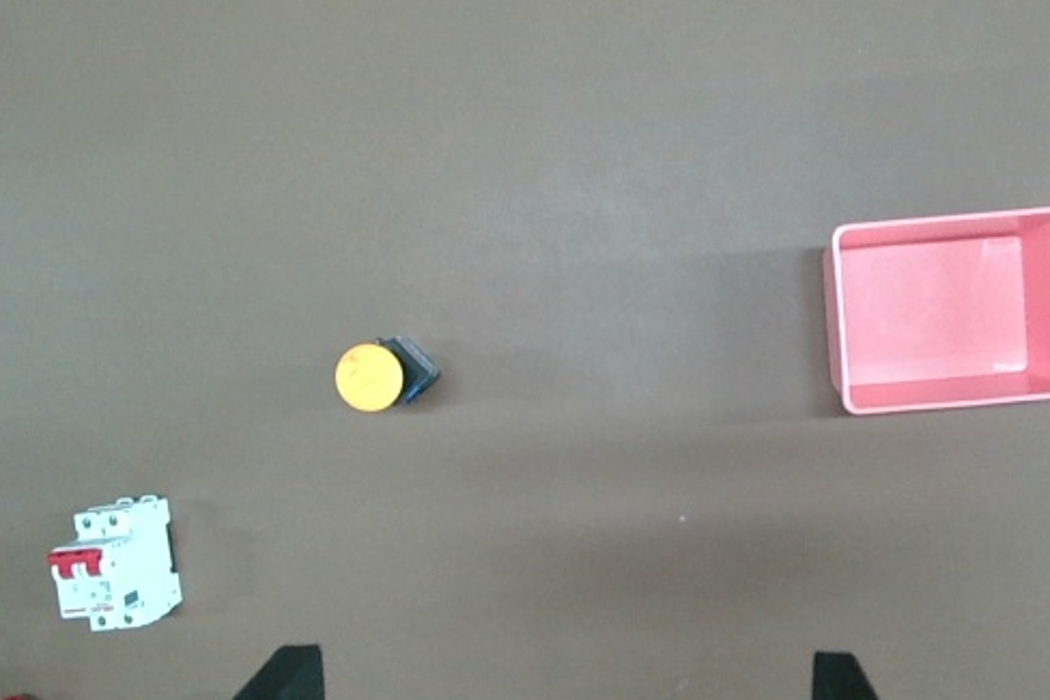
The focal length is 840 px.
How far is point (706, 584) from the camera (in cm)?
56.0
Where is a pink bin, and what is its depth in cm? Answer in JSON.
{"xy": [965, 309], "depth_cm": 54.2}
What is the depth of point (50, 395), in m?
0.567
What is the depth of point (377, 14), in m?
0.543
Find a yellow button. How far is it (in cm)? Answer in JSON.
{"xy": [379, 378], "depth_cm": 47.0}
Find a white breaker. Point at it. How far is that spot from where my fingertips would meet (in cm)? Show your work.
Where the fingertips would meet: at (576, 673), depth ≈ 16.4 cm
White breaker: at (112, 569), depth ≈ 51.4 cm
Ahead = object depth − fingertip depth = 51.4 − 16.4 = 35.0 cm
Right of the fingertips ≈ -31.2 cm
Down from the fingertips ≈ 6.5 cm
Distance = √(ahead² + right² + down²) = √(35.0² + (-31.2)² + 6.5²) = 47.3 cm
